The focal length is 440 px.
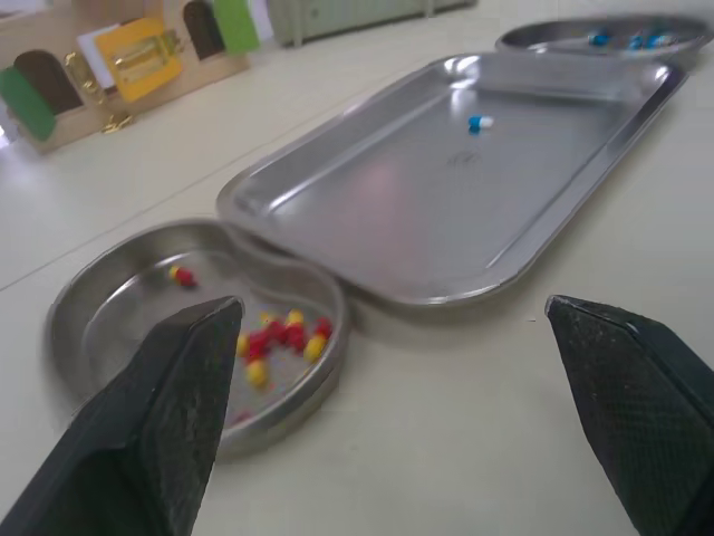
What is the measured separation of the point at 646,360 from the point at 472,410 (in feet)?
0.307

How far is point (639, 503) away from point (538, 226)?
0.463 feet

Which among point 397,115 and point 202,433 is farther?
point 397,115

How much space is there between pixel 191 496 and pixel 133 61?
555mm

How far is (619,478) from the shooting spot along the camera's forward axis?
0.076 meters

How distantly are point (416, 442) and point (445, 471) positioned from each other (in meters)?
0.014

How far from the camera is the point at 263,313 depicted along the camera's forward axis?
21.5 centimetres

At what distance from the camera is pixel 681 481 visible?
62 mm

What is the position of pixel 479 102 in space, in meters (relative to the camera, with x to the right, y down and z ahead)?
(0.102, -0.143, 0.372)

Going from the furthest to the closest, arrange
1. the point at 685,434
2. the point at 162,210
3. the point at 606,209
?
the point at 162,210 > the point at 606,209 > the point at 685,434

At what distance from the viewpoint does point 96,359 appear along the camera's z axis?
0.214 meters

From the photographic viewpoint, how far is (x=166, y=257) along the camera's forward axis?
0.270 m

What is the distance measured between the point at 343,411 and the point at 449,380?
1.64 inches

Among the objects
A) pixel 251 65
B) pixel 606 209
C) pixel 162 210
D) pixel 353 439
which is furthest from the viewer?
pixel 251 65

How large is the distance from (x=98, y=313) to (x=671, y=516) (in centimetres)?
26.0

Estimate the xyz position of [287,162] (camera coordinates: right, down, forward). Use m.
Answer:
(-0.051, -0.075, 0.310)

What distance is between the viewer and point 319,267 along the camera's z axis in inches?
7.74

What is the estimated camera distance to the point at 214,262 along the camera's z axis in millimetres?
257

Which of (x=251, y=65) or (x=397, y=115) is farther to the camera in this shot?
(x=251, y=65)

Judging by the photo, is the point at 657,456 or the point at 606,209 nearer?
the point at 657,456

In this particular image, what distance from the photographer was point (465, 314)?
189mm

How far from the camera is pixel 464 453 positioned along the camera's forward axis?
0.144 meters

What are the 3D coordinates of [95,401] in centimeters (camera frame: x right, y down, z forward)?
(-3.7, 1.9, 6.1)
